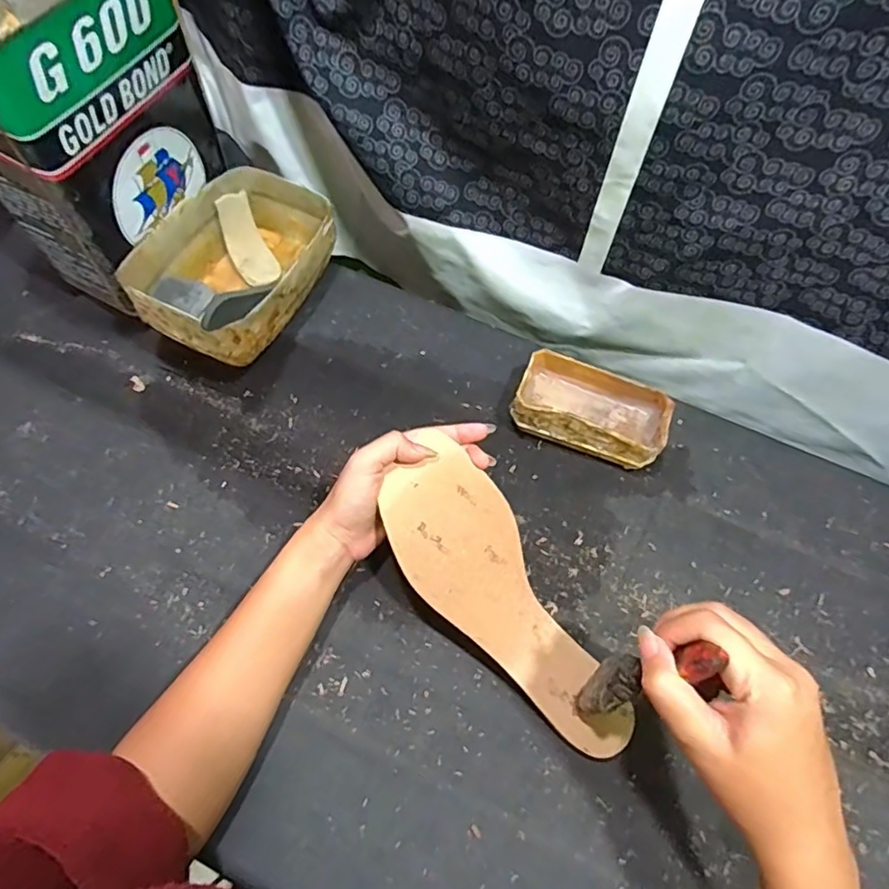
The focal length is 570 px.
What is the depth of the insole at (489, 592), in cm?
38.4
